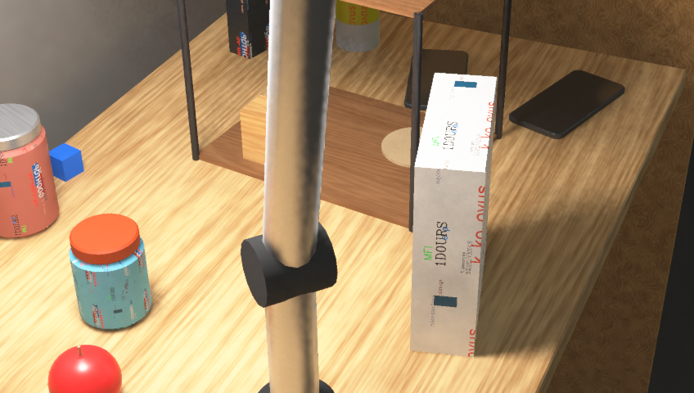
> If I'm looking through this camera, how far away is the phone at (x=566, y=104)?
approximately 57.4 in
> Which is farther away in this picture, the box at (x=451, y=213) or the spot at (x=268, y=198)?
the box at (x=451, y=213)
> how far away is the spot at (x=145, y=170) from the camera in this shot
approximately 53.5 in
> What's the distance from my viewpoint to the cube at (x=66, y=162)?
approximately 52.4 in
> Report the depth value at the jar at (x=110, y=271).
approximately 42.6 in
> Quick one: depth of the spot at (x=26, y=235)?
approximately 49.1 in
> which is nearer, the spot at (x=623, y=167) or the spot at (x=448, y=176)
the spot at (x=448, y=176)
